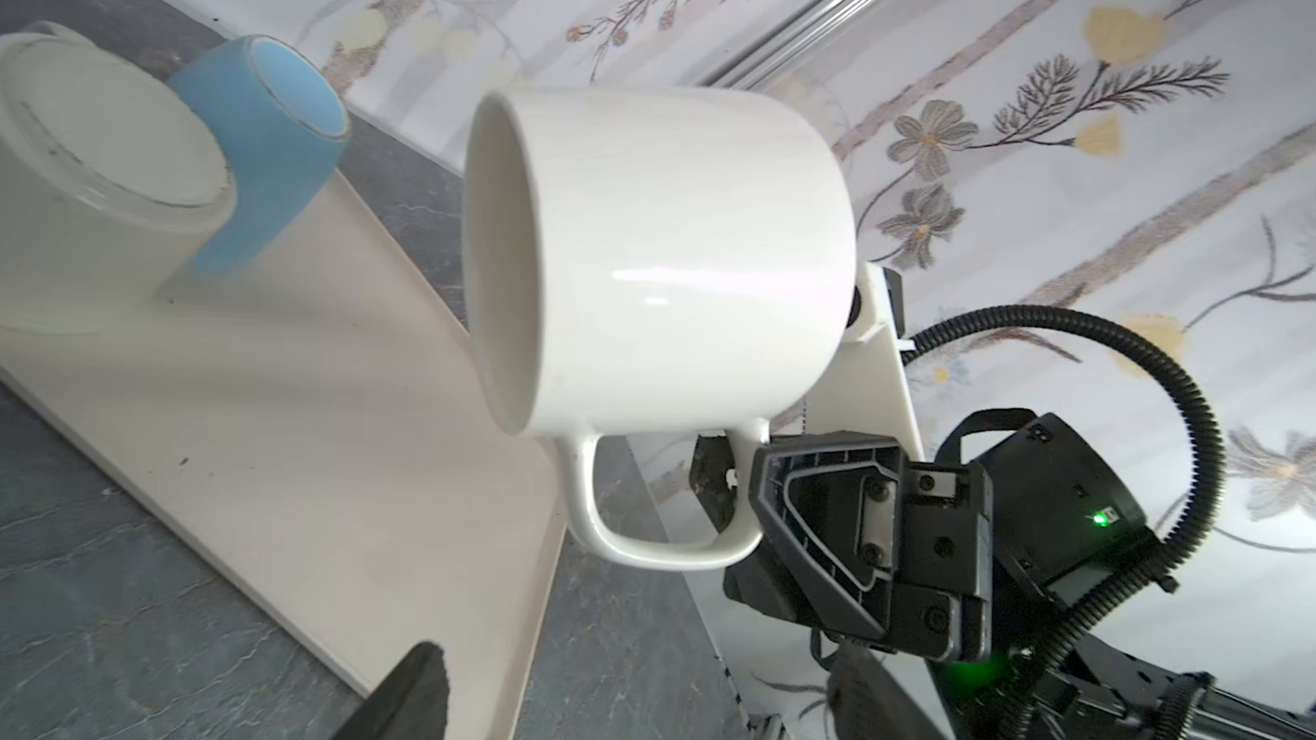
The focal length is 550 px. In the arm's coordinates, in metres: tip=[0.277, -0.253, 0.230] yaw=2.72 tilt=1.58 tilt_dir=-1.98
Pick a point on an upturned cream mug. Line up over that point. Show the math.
Upturned cream mug: pixel (73, 180)
Spot straight below the gripper: below the image
Error right in the image: about -0.153 m
Error up in the image: about 0.129 m
Image right, in the arm's axes = (cos(yaw), sin(yaw)) = (cos(2.72), sin(2.72)) = (-0.912, 0.409)
Image up, in the arm's axes = (-sin(yaw), cos(yaw)) = (-0.409, -0.912)
Move = error right * image right + error up * image up = -0.153 * (-0.912, 0.409) + 0.129 * (-0.409, -0.912) = (0.087, -0.180) m
Target = tip + move = (0.277, -0.253) + (0.087, -0.180) = (0.364, -0.433) m
Length of the move = sqrt(0.087^2 + (-0.180)^2) = 0.200 m
Lined up already (within 0.02 m)? 0.200 >= 0.02, so no
